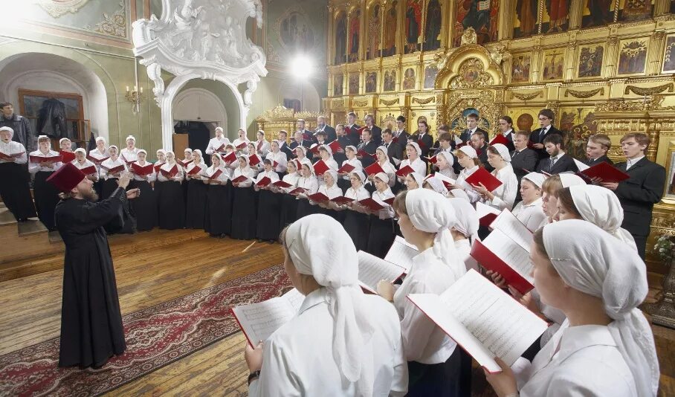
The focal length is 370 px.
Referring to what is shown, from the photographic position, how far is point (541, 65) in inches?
417

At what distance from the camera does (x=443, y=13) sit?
12.4 metres

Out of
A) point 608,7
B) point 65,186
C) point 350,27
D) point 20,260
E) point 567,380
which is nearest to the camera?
point 567,380

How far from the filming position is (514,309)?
5.35ft

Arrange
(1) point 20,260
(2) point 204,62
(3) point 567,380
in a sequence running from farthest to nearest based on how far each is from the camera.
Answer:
(2) point 204,62 > (1) point 20,260 > (3) point 567,380

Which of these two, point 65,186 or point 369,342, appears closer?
point 369,342

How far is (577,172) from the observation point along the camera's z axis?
165 inches

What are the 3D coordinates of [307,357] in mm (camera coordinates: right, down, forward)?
(-106, 564, 1312)

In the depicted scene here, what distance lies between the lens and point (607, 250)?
3.86 ft

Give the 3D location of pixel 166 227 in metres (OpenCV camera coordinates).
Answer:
(-3.96, 0.68, 8.59)

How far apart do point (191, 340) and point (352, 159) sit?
184 inches

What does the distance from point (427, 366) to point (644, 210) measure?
4.07 m

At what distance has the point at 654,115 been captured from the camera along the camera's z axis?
225 inches

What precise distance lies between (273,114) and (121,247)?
7.71m

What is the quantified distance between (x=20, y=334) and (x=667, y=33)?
13.4 metres

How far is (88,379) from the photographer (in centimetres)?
339

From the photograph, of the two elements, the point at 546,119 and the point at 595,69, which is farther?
the point at 595,69

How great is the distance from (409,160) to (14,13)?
1015cm

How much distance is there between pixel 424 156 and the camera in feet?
27.7

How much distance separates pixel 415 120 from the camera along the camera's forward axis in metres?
13.3

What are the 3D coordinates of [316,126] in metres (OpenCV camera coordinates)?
(-0.73, -2.47, 12.78)

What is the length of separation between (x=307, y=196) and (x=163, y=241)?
328cm

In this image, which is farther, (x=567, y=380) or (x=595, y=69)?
(x=595, y=69)
